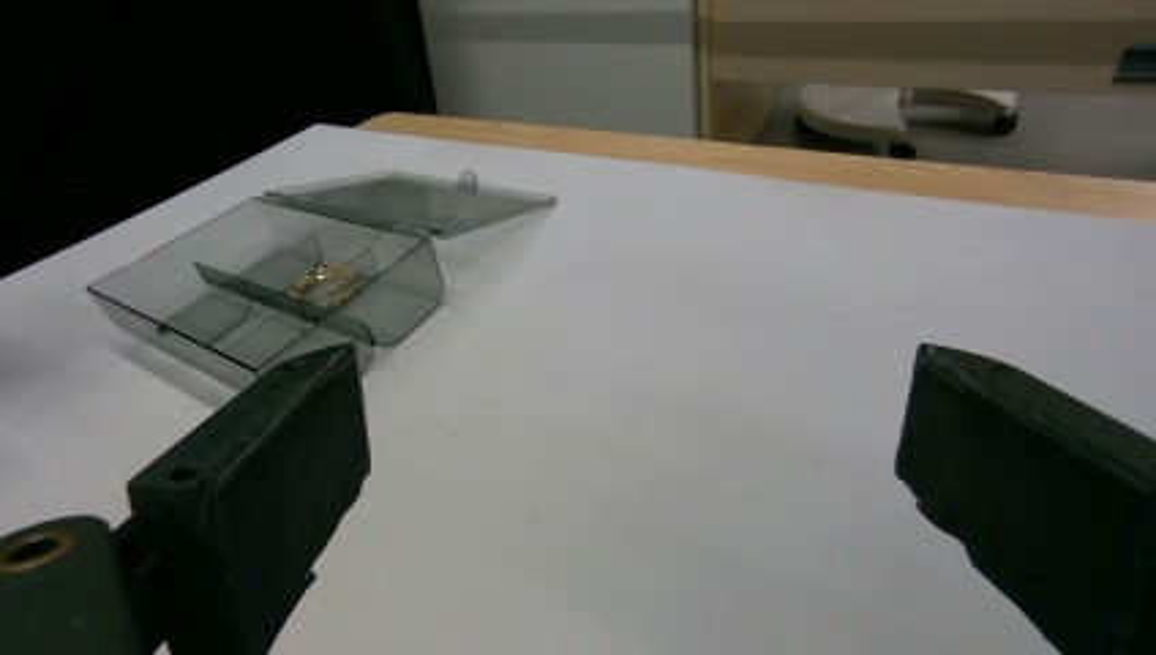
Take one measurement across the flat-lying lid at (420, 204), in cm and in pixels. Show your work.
Real span ≈ 19.1 cm
Edge pixels: (282, 204), (554, 204)
Apparent span = 554 − 282 = 272 px
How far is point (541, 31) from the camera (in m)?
1.499
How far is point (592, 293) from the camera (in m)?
0.355
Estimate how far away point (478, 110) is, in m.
1.698
